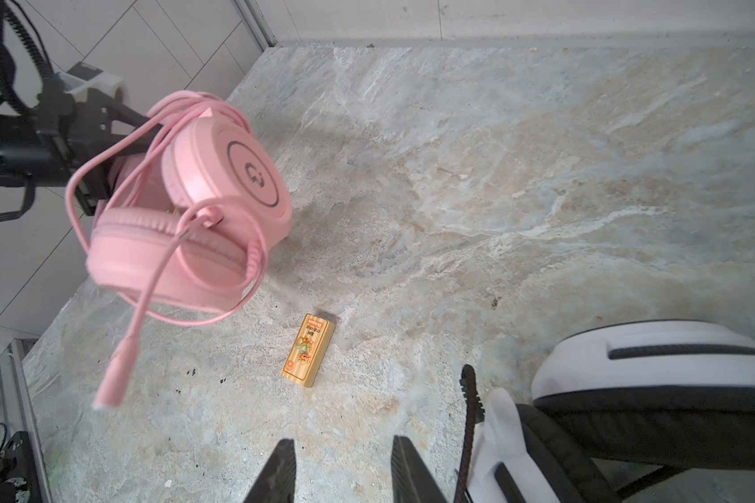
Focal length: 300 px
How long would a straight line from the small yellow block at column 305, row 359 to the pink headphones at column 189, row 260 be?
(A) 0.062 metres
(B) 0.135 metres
B

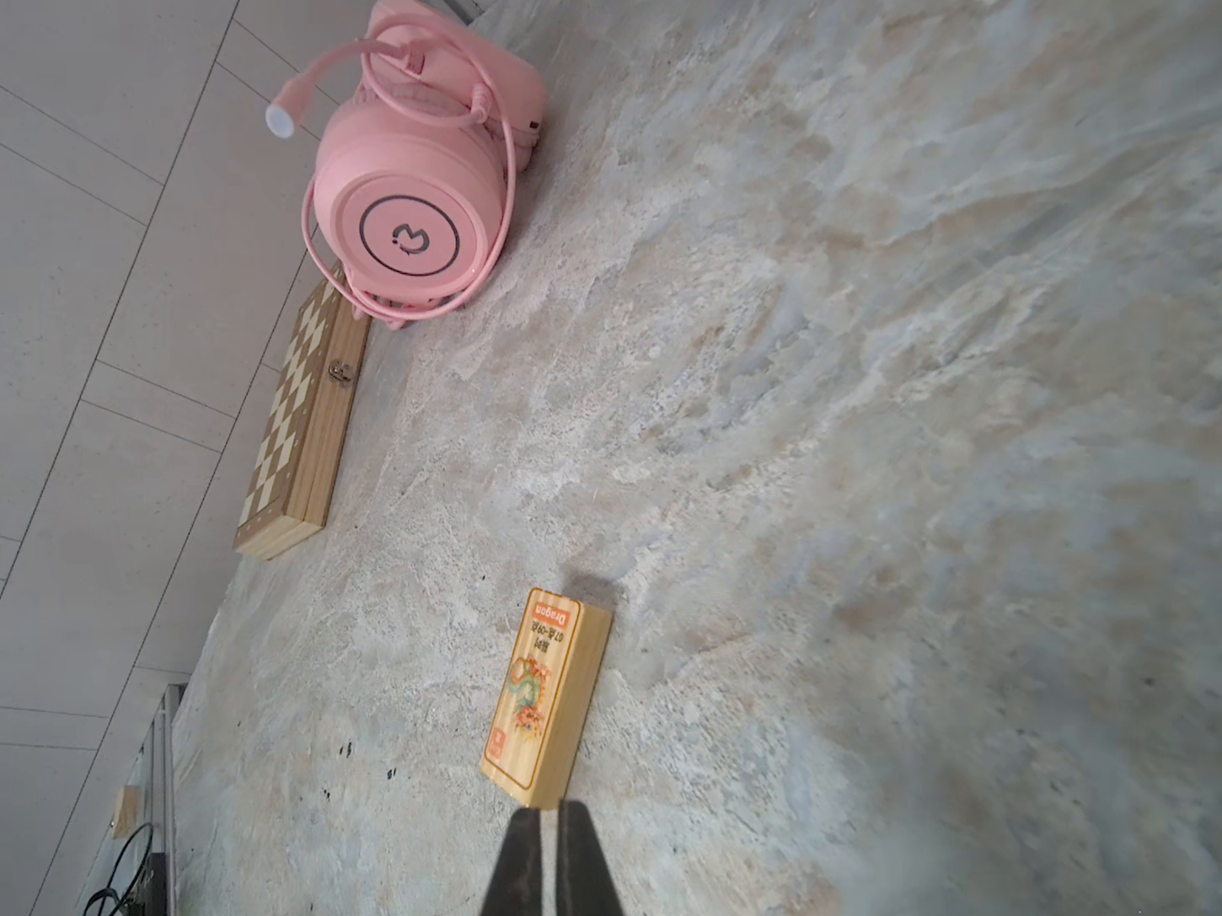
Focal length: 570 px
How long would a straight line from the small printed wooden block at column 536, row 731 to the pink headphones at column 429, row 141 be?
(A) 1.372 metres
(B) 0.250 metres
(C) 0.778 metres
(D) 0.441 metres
B

